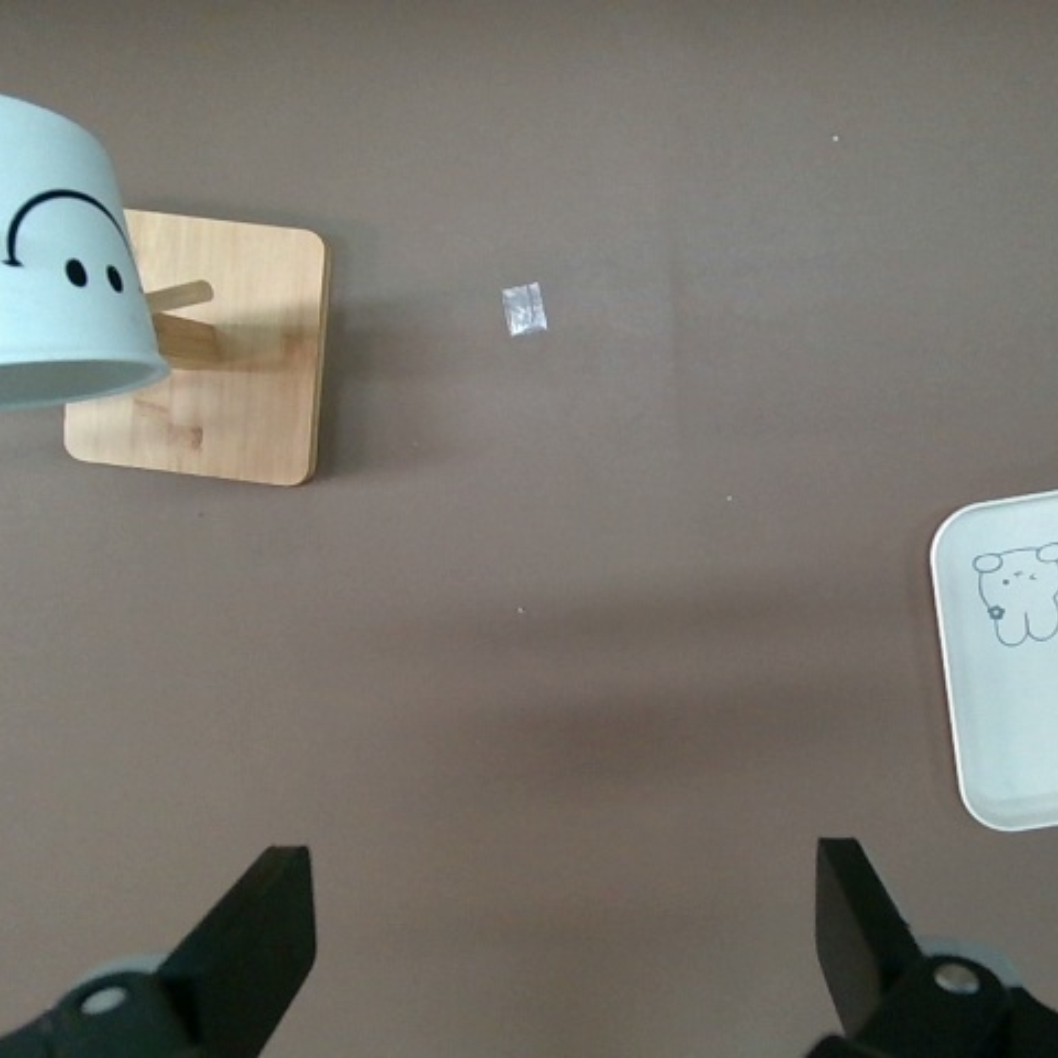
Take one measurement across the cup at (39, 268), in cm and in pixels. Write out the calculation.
True size ≈ 10.4 cm
Endpoints: (39, 109), (39, 404)
Apparent size = 404 - 109 = 295 px
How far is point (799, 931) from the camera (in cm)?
57.5
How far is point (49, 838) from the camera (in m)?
0.584
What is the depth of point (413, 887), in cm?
57.9
